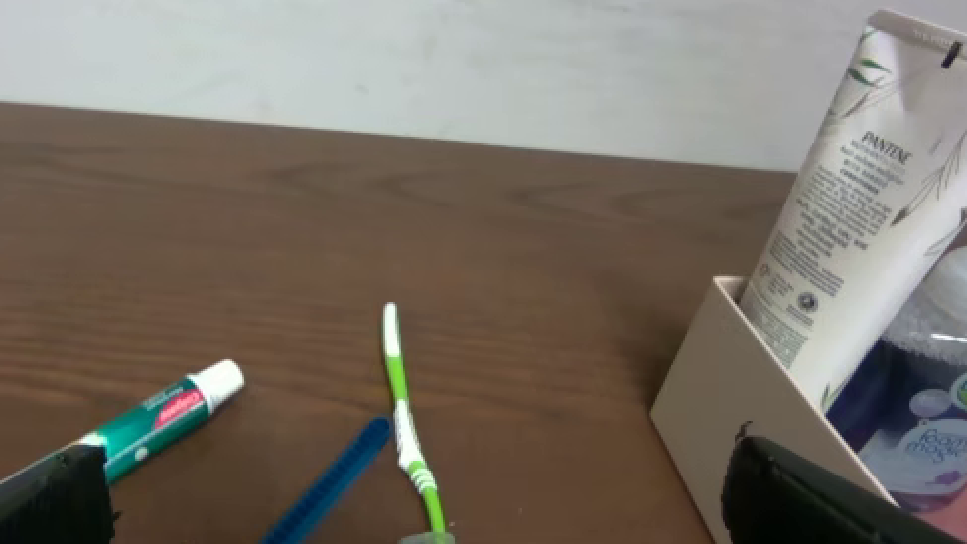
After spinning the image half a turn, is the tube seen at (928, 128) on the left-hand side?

yes

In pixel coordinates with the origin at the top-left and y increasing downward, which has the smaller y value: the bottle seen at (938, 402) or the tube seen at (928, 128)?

the tube

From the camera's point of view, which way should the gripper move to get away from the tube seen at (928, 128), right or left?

left

